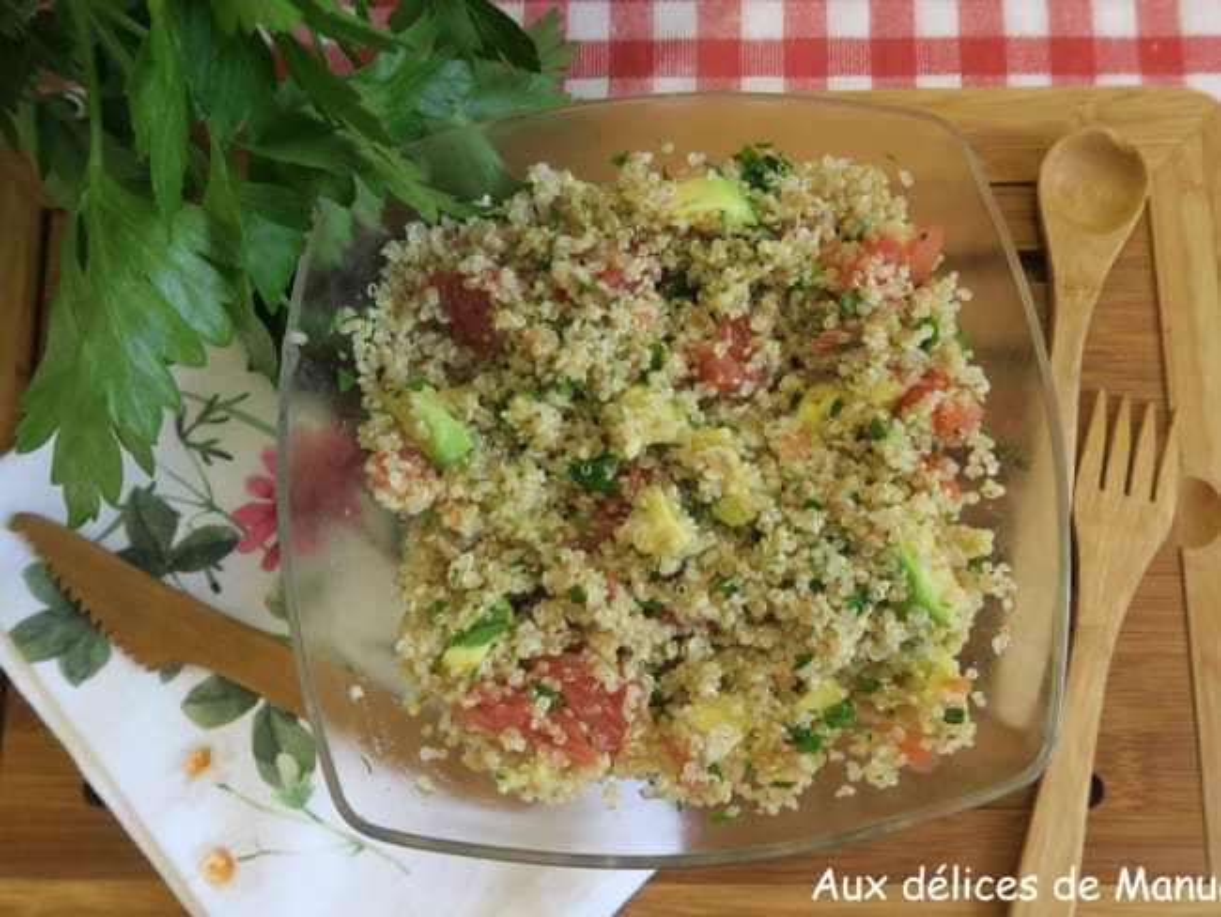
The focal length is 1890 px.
Question: What depth would a depth sensor at the camera report for the clear glass bowl near (367, 534) (centimetres)? Format: JSON
Answer: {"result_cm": 51.3}

Question: how far away is the wooden spoon from the camera in this shot
Answer in centimetres. Format: JSON
Answer: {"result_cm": 56.0}

Question: Please work out how wide the diced avocado piece near (431, 425) is. Answer in centimetres. Format: JSON
Answer: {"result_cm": 1.2}

Question: how wide would u say the serrated knife is
Answer in centimetres. Format: JSON
Answer: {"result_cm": 2.2}

Question: What's the span of the chopped tomato piece near (570, 716) along its longest direction (centimetres)? Format: JSON
Answer: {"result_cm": 4.4}

Question: Length of the straight line joining the wooden spoon near (1084, 241) and the diced avocado piece near (431, 425) (centimetres)? Format: JSON
Answer: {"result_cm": 20.7}

Question: What is the longest dimension of the green avocado chunk near (921, 585) (centimetres)? Format: JSON
Answer: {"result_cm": 2.2}

Question: Let me know the depth of the green avocado chunk near (921, 585). Answer in centimetres. Format: JSON
Answer: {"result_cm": 48.1}

